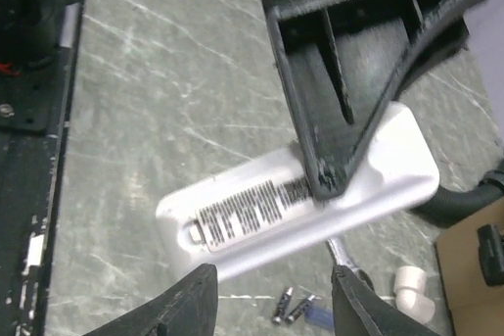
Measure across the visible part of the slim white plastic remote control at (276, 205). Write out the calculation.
Real span ≈ 12.8 cm
Edges: (167, 250), (426, 145)
Span in the image = √((426 − 167)² + (250 − 145)²) = 279 px
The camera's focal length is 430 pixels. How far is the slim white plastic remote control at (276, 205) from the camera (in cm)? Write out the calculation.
Depth = focal length × real span / span in the image = 430 × 12.8 / 279 = 19.7 cm
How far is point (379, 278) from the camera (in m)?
0.536
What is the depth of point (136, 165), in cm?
45.1
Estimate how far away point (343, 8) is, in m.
0.179
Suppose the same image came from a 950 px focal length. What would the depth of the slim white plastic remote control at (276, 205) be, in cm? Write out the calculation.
Depth = focal length × real span / span in the image = 950 × 12.8 / 279 = 43.6 cm
